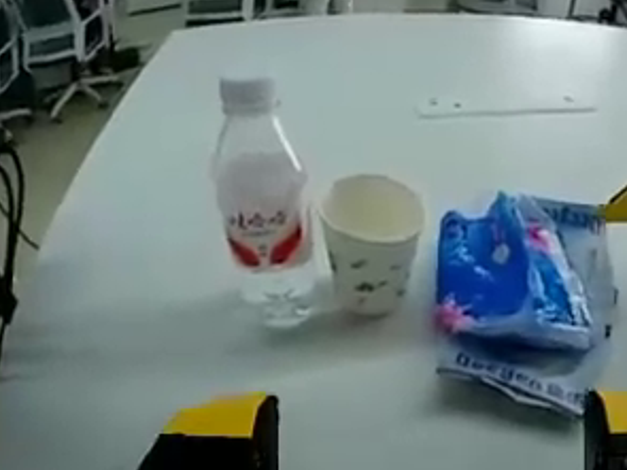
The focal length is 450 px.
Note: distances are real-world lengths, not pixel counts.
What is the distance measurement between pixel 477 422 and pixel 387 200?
0.502 feet

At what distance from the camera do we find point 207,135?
0.543m

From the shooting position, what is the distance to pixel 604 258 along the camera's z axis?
310mm

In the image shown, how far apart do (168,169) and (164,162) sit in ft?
0.058

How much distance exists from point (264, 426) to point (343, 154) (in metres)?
0.412

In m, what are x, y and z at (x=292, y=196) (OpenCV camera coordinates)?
(-0.012, -0.021, 0.247)

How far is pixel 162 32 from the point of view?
3776 mm

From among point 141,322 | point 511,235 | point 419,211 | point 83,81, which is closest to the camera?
point 419,211

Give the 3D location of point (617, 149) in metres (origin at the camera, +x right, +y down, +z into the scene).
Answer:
(0.381, -0.106, 0.468)

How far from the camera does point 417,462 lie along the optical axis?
226 mm

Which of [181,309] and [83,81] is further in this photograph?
[83,81]

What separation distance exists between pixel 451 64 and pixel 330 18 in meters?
0.420

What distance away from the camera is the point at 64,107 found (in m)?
2.710

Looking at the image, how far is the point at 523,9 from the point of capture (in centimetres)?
248.5

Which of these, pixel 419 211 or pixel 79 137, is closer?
pixel 419 211

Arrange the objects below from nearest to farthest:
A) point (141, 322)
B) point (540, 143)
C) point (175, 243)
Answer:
point (141, 322) → point (175, 243) → point (540, 143)

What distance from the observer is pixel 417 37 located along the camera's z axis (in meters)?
0.844

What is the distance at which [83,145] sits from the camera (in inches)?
87.84

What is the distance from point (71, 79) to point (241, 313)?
3017 millimetres

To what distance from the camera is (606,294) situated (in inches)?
11.20

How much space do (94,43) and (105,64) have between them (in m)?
0.421

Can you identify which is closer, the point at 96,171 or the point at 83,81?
the point at 96,171

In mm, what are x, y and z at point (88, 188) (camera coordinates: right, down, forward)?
(-265, -47, 473)
